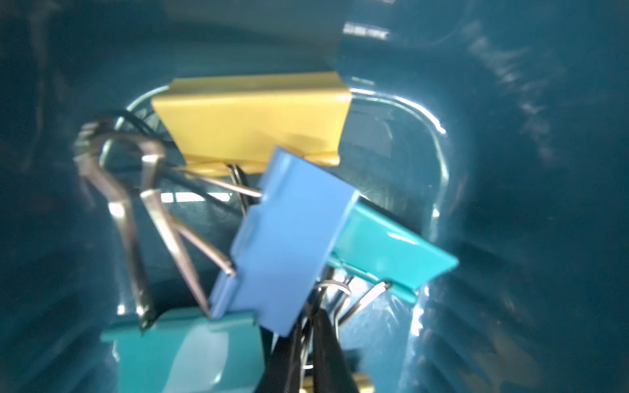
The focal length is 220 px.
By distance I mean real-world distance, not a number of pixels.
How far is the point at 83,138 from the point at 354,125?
85mm

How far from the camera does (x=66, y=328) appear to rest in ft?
0.267

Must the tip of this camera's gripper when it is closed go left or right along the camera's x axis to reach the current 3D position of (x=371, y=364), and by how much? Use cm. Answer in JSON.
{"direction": "right", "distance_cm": 3.3}

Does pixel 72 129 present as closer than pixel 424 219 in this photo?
Yes

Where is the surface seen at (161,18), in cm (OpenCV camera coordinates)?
(-4.0, -4.5, 6.0)

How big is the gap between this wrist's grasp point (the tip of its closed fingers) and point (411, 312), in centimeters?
5.4

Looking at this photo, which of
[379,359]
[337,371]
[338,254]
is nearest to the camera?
[337,371]

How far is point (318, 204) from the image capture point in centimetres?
7.0

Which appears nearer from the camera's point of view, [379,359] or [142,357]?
[142,357]

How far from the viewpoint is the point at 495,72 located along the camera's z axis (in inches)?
2.60

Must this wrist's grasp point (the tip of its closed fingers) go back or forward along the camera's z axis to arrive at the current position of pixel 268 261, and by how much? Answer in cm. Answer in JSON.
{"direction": "back", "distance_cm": 2.0}

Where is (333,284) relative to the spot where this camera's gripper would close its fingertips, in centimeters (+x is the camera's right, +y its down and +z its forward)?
(1.2, -1.3, 0.3)

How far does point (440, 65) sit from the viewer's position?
70 millimetres

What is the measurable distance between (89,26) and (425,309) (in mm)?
159

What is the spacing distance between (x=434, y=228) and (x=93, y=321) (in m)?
0.146

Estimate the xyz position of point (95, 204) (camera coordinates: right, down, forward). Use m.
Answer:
(-0.072, 0.003, 0.075)

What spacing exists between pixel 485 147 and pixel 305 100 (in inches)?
2.61

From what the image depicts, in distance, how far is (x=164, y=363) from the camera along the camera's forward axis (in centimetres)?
7.8

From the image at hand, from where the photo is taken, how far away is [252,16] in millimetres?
62

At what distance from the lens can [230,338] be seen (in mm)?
78

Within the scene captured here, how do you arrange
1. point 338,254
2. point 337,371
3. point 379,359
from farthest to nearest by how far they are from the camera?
point 379,359 → point 338,254 → point 337,371

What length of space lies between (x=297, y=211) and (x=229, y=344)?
51 millimetres

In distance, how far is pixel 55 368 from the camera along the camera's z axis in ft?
0.269

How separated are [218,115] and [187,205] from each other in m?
0.036

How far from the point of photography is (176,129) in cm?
6.9

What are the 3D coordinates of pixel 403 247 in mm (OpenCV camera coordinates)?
(39, 19, 88)

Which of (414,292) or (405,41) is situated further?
(414,292)
